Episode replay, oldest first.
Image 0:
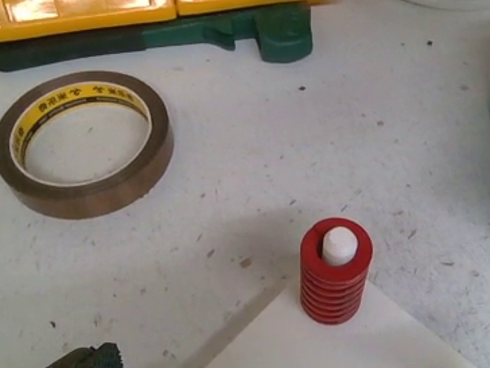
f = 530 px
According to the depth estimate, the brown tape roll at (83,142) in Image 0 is 324 mm from the camera.
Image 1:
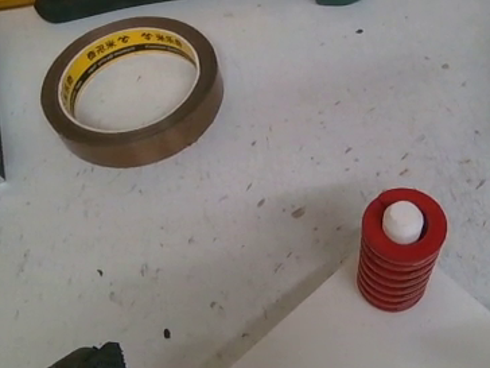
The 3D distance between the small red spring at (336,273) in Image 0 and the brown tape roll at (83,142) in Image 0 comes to 199 mm.
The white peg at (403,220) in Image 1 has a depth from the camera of 179 mm.
